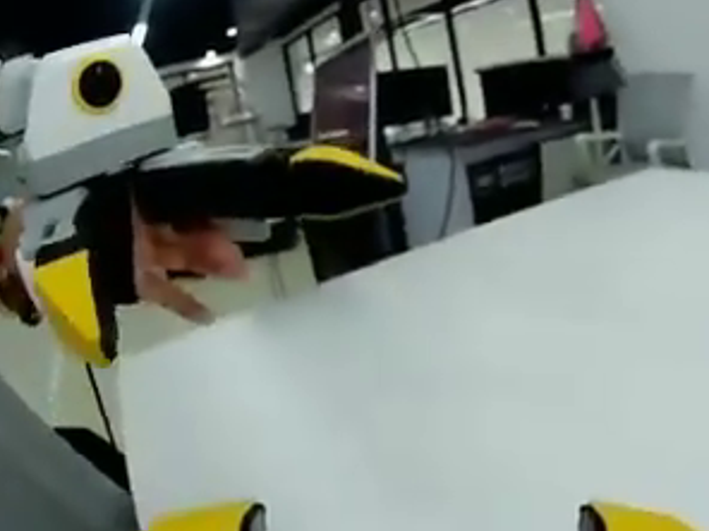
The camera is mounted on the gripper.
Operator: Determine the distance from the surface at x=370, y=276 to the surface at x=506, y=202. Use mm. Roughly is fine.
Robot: around 1791 mm
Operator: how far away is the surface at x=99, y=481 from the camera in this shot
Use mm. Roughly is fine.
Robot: around 341 mm
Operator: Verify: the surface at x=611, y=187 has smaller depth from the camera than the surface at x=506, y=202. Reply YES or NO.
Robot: YES
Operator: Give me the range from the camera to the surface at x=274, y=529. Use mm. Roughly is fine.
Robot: around 289 mm
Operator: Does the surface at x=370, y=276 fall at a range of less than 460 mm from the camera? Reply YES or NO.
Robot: NO
